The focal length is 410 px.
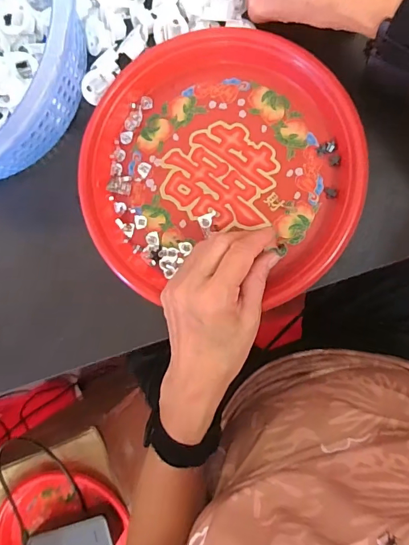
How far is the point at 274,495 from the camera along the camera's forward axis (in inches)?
11.76

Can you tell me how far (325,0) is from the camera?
0.271 m

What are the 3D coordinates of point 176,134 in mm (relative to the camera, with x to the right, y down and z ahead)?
(-26, -128, 368)

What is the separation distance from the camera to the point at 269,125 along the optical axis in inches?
13.79

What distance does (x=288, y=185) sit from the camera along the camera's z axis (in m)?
0.349

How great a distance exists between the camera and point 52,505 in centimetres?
69.5

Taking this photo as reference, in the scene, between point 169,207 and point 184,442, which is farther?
point 169,207

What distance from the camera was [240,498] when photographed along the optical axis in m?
0.306

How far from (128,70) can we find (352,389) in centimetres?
34.8

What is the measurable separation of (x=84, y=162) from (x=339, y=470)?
32.1cm

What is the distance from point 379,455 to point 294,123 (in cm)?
27.1

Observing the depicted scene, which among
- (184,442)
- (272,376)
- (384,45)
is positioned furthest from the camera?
(272,376)

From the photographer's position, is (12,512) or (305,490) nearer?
(305,490)

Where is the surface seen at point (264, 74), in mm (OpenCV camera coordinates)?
(53, -177, 348)

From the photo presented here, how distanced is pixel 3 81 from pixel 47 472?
2.035ft

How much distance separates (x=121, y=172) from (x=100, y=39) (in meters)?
0.125

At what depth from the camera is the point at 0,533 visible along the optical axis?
69.0 cm

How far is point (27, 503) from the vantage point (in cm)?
70.4

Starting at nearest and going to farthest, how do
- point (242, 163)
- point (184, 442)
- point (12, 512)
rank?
point (184, 442)
point (242, 163)
point (12, 512)

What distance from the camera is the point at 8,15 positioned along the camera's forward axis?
35.7 centimetres

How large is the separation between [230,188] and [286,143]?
6.3 centimetres

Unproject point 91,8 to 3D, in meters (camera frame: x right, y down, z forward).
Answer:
(-0.104, -0.243, 0.361)
